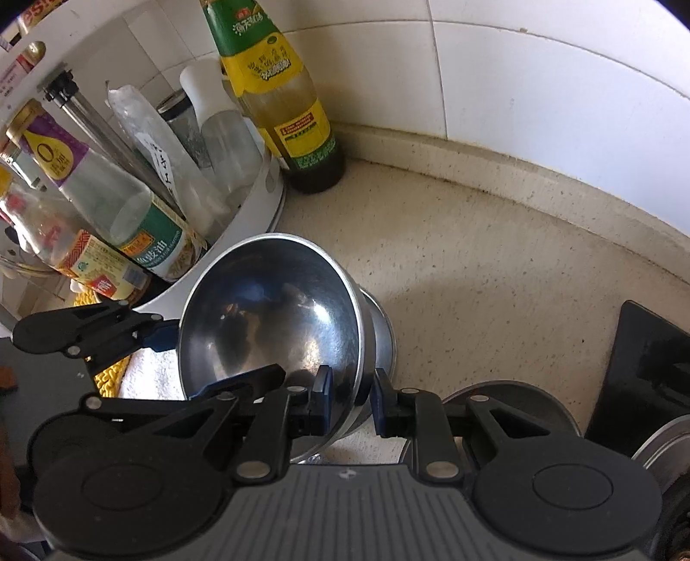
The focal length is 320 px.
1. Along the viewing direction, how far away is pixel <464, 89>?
21.2 cm
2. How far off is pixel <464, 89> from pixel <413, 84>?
4.7 cm
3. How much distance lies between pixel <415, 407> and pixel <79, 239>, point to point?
29.1 cm
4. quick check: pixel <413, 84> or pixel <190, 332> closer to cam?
pixel <190, 332>
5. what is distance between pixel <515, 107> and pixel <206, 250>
31.4 cm
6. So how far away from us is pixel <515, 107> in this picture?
19.9 cm
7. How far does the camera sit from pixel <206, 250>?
30.6 cm
